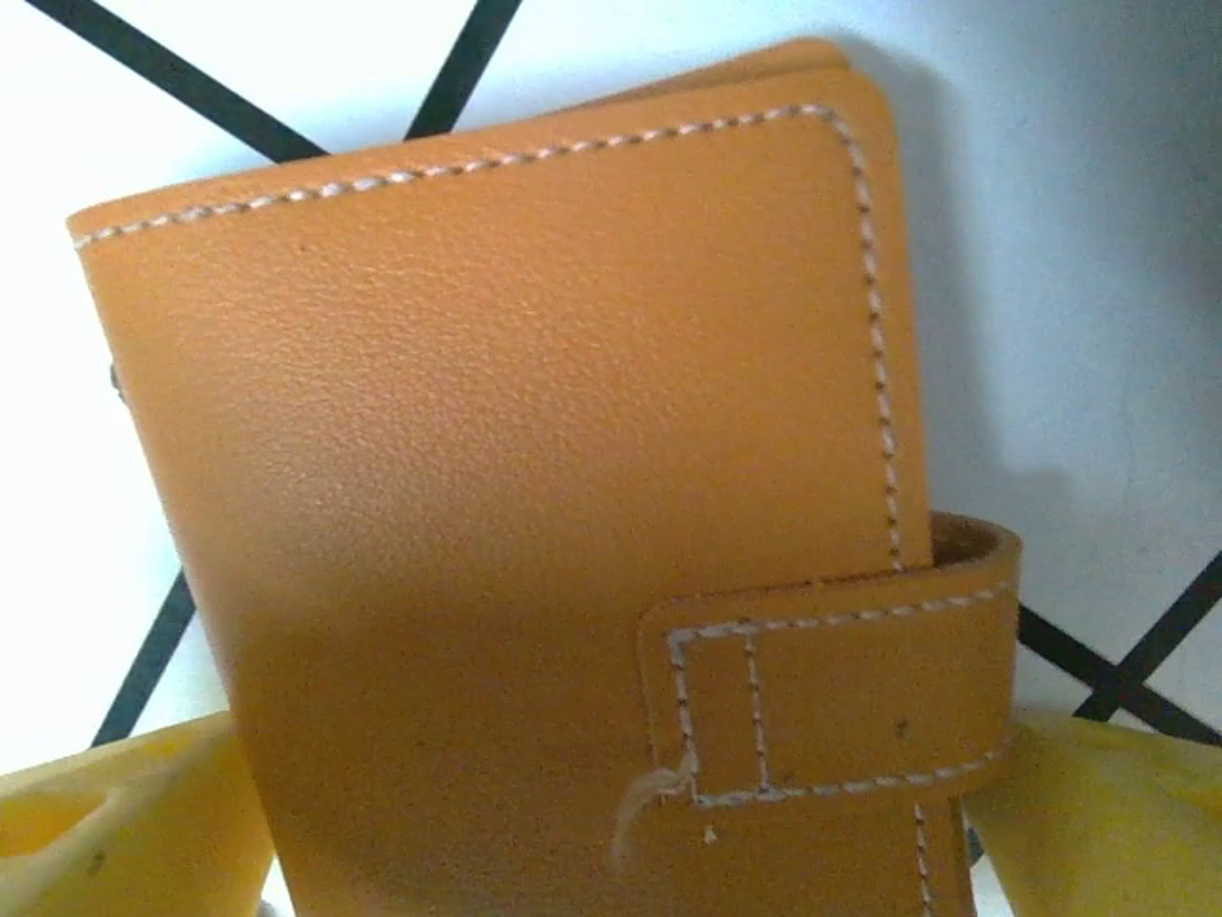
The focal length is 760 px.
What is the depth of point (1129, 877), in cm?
6.3
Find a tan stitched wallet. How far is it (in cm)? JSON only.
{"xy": [516, 442], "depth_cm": 6.5}
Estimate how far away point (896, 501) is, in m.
0.065
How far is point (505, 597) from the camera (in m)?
0.068
